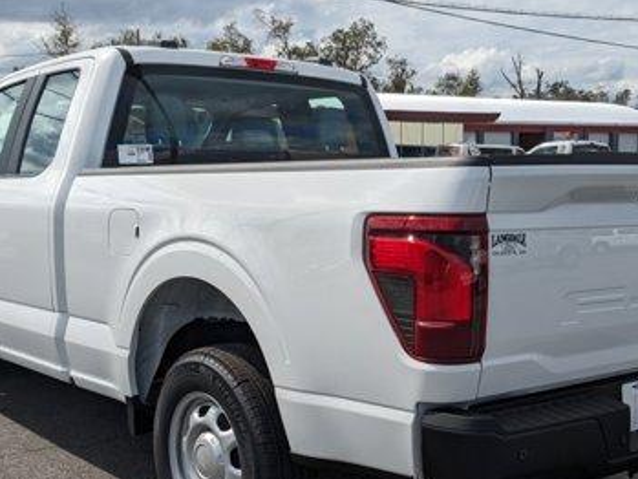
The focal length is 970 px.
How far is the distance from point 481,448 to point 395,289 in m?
0.52

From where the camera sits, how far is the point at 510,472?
275 centimetres

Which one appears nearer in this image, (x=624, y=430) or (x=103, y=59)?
(x=624, y=430)

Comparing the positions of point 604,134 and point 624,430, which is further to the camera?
point 604,134

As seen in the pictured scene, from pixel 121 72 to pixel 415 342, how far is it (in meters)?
2.44

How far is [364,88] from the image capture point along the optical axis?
5.52 meters

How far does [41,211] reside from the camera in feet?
15.1

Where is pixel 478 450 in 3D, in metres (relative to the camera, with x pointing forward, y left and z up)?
(2.71, -0.45, -0.60)

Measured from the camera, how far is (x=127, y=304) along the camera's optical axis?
4.00 metres

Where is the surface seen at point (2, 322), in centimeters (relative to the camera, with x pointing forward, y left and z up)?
(502, 160, -43)

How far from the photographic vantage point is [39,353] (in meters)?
4.72

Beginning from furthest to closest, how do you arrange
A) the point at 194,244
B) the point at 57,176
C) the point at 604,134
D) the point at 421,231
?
the point at 604,134
the point at 57,176
the point at 194,244
the point at 421,231

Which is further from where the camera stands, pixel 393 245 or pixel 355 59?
pixel 355 59

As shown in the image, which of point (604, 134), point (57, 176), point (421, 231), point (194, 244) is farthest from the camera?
point (604, 134)

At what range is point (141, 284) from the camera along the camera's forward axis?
3.89 metres

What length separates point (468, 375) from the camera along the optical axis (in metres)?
2.80

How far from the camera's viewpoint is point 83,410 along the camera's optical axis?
5.90 metres

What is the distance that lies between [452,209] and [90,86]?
2.44m

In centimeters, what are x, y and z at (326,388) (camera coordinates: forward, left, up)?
(306, -2, -47)

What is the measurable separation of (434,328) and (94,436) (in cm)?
317

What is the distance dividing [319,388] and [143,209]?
1.22 meters

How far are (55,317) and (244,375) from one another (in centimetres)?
152

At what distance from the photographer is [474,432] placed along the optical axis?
2.72m
